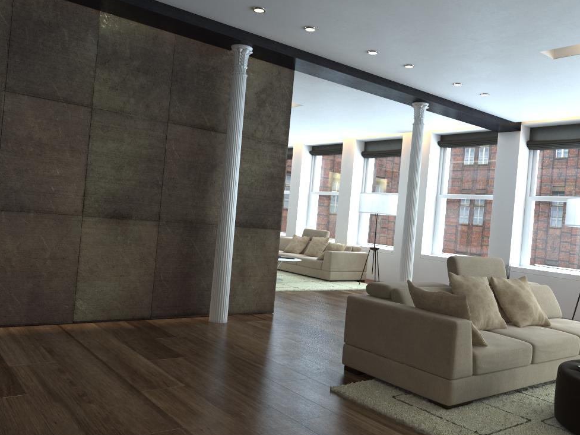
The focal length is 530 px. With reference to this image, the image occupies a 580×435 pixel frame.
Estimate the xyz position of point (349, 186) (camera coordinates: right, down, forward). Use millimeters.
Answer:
(1331, -685, 11677)

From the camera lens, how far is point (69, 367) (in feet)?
11.9

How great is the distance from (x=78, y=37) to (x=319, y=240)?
6.99 meters

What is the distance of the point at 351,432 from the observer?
2901 millimetres

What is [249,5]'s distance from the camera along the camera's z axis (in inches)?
184

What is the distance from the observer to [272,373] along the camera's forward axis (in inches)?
152

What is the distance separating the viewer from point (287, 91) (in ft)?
20.4

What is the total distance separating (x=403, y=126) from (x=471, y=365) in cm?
674

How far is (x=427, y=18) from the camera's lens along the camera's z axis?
4.61m

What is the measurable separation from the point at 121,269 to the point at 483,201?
6714mm

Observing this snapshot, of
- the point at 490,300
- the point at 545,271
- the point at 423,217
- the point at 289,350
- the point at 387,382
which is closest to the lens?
the point at 387,382

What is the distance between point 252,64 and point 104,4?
175 centimetres

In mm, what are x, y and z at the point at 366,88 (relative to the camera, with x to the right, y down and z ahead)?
(983, -1661, 6749)

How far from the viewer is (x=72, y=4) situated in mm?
4720

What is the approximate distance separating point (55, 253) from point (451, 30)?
4.14 meters

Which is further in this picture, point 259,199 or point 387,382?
point 259,199

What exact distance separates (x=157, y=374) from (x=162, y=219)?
2059mm

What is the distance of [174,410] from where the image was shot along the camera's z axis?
300 centimetres

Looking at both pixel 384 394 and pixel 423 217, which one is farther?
pixel 423 217

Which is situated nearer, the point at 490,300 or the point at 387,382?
the point at 387,382

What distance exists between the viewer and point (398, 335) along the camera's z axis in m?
3.68

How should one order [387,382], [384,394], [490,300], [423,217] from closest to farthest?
[384,394] < [387,382] < [490,300] < [423,217]

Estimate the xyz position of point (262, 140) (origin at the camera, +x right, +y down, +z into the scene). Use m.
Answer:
(-0.32, -0.88, 6.04)
